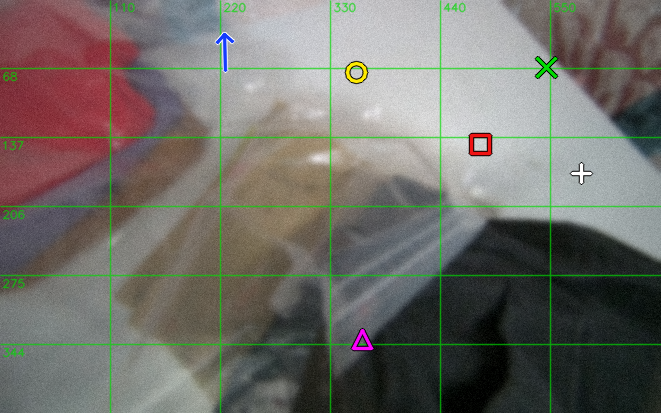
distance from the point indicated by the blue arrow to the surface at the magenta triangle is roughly 19 in
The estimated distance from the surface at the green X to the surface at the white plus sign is 8 in.
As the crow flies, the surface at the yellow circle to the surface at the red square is 9 in.
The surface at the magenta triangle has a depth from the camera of 6 in.
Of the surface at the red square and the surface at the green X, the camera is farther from the surface at the green X.
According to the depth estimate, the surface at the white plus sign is 14 in from the camera.
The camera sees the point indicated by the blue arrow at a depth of 16 in.
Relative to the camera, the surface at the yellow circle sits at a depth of 15 in.
